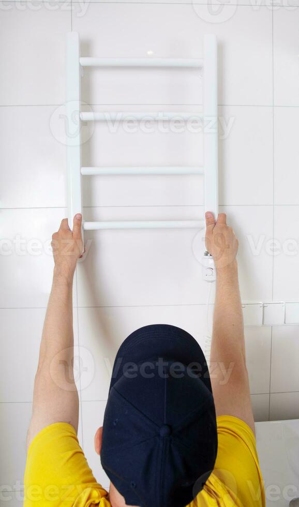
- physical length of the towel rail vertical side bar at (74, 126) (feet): 1.8
